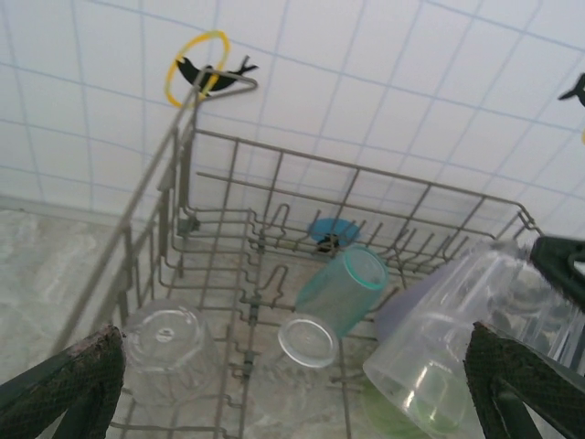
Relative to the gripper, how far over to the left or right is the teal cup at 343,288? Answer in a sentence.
The off-center distance of the teal cup at 343,288 from the gripper centerline is 5.2cm to the right.
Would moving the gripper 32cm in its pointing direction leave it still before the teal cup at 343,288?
No.
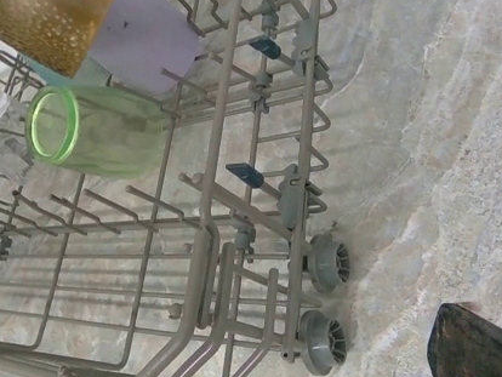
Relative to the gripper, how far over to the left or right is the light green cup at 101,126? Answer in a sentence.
The off-center distance of the light green cup at 101,126 from the gripper centerline is 7.6cm to the left.
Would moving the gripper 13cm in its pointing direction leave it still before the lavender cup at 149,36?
Yes.
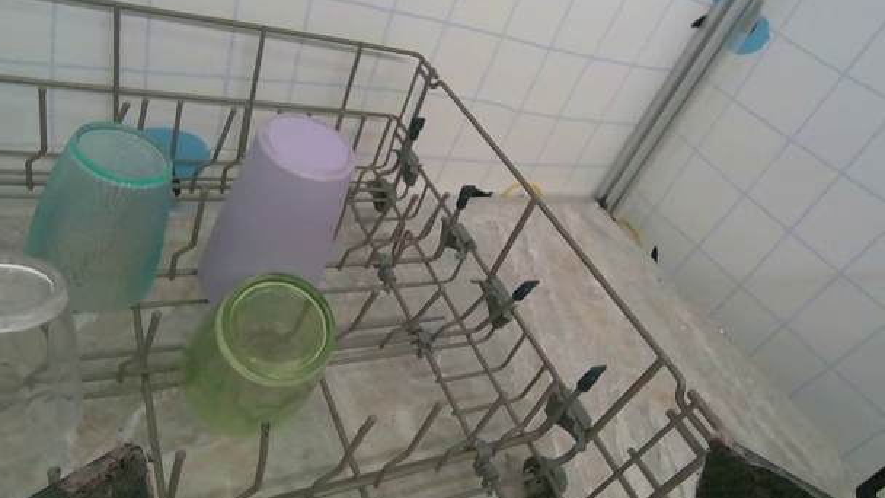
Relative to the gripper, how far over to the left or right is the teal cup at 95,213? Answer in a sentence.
The off-center distance of the teal cup at 95,213 from the gripper centerline is 17.9cm to the left.
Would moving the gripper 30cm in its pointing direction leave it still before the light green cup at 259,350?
No.
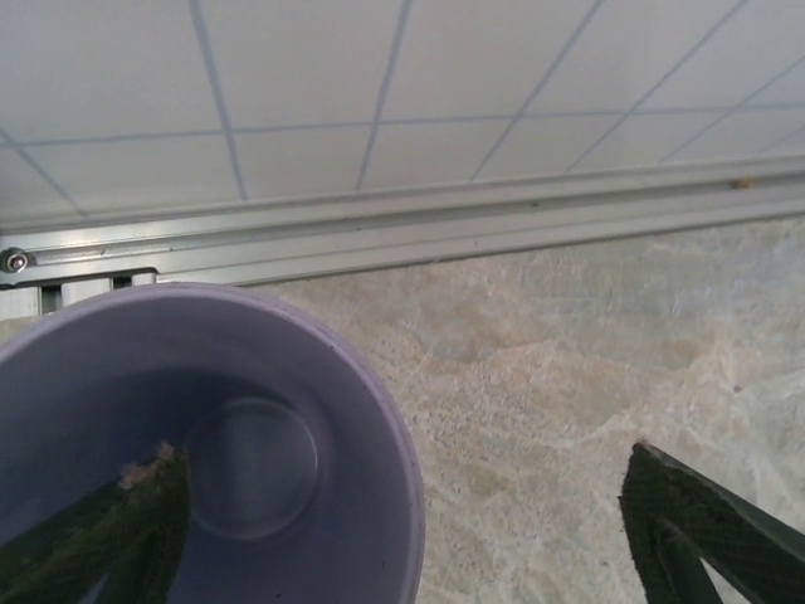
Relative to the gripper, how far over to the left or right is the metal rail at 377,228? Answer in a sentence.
The off-center distance of the metal rail at 377,228 from the gripper centerline is 1.4cm to the left.
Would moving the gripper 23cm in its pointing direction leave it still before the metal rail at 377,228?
No.
